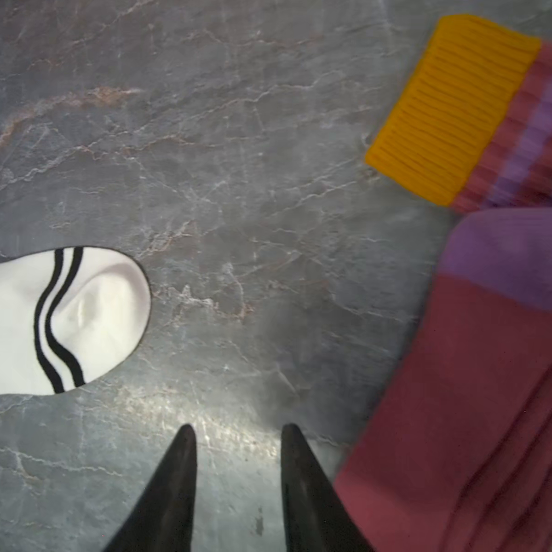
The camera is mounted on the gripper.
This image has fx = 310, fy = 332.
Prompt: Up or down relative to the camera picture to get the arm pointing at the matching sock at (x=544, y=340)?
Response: Up

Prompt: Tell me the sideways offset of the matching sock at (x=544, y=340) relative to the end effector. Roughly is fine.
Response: Right: 0.12 meters

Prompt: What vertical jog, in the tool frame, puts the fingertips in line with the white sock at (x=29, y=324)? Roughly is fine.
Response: Down: 0.02 meters

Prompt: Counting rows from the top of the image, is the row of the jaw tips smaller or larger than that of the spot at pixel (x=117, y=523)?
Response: Smaller

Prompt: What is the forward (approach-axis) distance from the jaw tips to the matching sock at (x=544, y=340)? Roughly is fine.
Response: 0.03 meters

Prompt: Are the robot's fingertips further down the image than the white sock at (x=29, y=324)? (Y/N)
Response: Y

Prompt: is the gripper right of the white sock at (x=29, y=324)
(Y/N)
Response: Y

